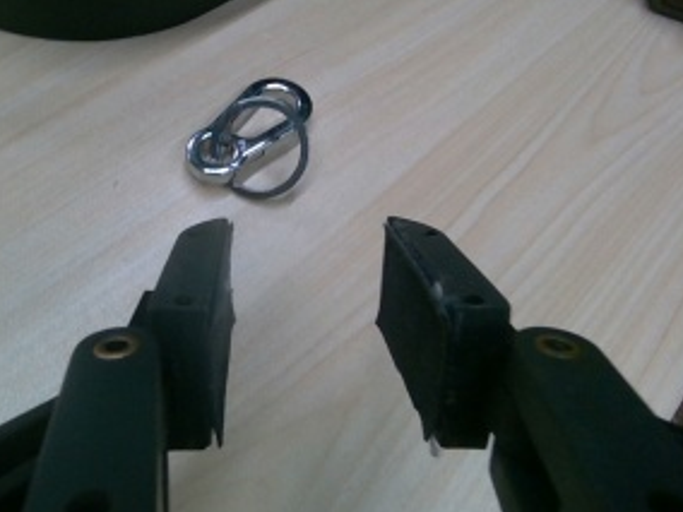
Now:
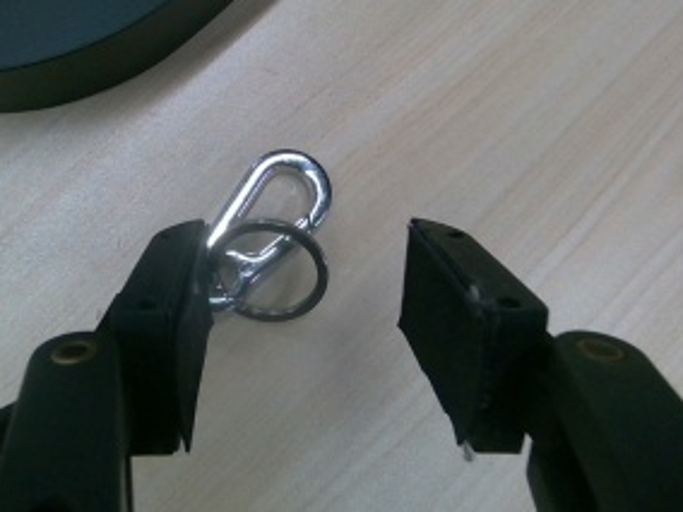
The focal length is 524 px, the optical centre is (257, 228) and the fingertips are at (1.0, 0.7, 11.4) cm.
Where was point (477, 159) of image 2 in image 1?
[426, 109]
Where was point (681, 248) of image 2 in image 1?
[594, 196]
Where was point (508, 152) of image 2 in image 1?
[450, 107]
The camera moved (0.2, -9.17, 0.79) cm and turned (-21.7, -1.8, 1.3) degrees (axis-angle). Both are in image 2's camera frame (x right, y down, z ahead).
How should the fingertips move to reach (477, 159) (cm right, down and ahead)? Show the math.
In image 1: (426, 109)
Lens distortion: small
Without the rotation = (426, 109) rotated by (21.7, 1.8, -1.3) degrees = (472, -141)
Shift in y = -141 − 159 = -300 px
Pixels from centre = -141 − 228 = -369 px
Depth = (focal length × move down − pixels from centre × move ahead) / shift = (524 × (-9.17) − (-369) × 0.79) / (-300) = (-4805.08 − (-291.51)) / (-300) = -4513.57 / (-300) = 15.0 cm
Right of the camera = (x − centre x) × depth / focal length = (477 − 257) × 15.0 / 524 = 6.3 cm
Down from the camera = (y − centre y) × depth / focal length = (159 − 228) × 15.0 / 524 = -2.0 cm
Offset = (right, down, depth) − fingertips = (6.3, -2.0, 15.0) − (1.0, 0.7, 11.4) = (5.3, -2.7, 3.6) cm
Between the fingers? no
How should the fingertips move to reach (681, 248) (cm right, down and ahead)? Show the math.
In image 1: (594, 196)
Lens distortion: small
Without the rotation = (594, 196) rotated by (21.7, 1.8, -1.3) degrees = (653, -31)
Shift in y = -31 − 248 = -279 px
Pixels from centre = -31 − 228 = -259 px
Depth = (focal length × move down − pixels from centre × move ahead) / shift = (524 × (-9.17) − (-259) × 0.79) / (-279) = (-4805.08 − (-204.61)) / (-279) = -4600.47 / (-279) = 16.5 cm
Right of the camera ≈ 13.5 cm
Down from the camera ≈ 0.6 cm
Offset = (right, down, depth) − fingertips = (13.5, 0.6, 16.5) − (1.0, 0.7, 11.4) = (12.5, -0.1, 5.1) cm
Between the fingers? no
